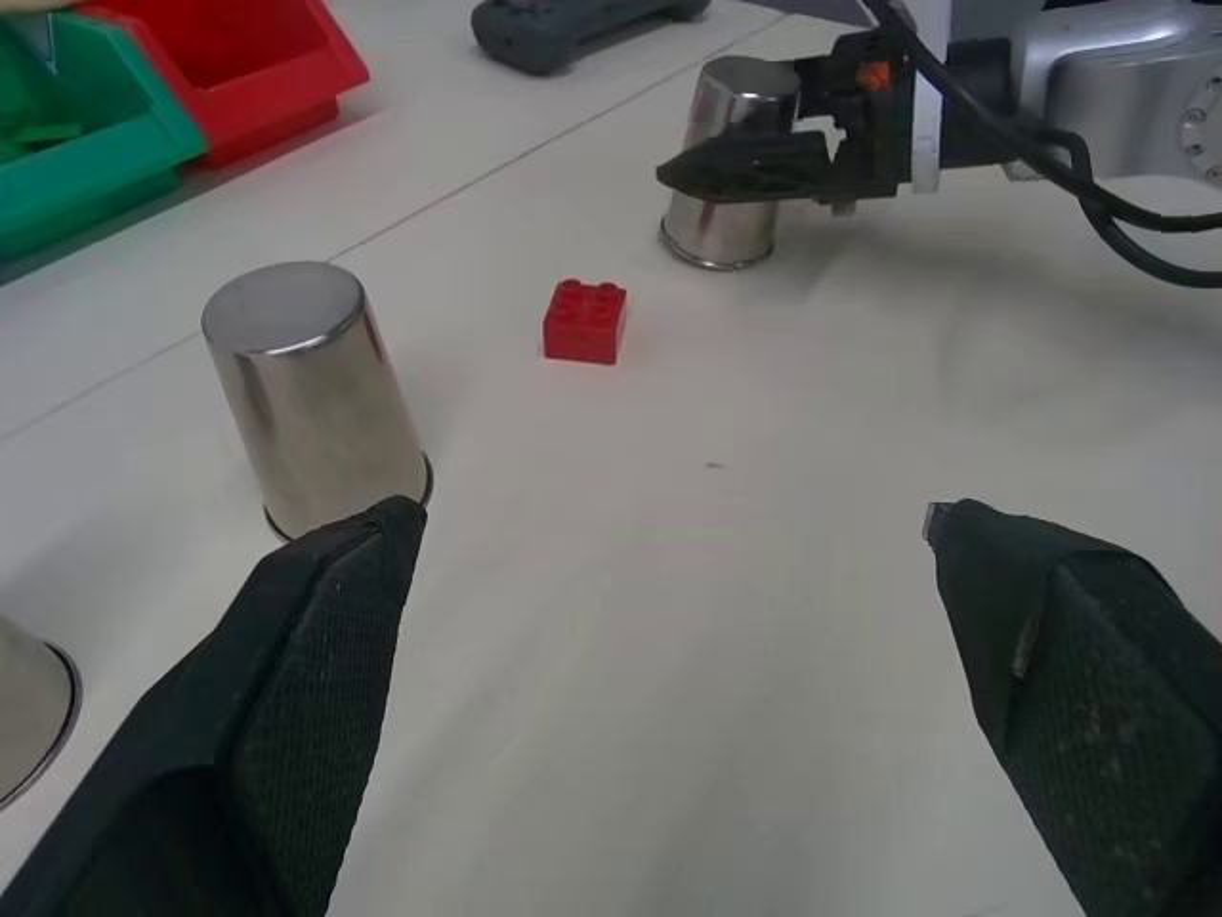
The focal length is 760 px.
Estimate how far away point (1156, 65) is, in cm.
25.7
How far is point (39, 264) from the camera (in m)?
0.360
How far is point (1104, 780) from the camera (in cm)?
6.6
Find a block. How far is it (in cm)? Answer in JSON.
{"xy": [585, 319], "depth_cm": 31.2}
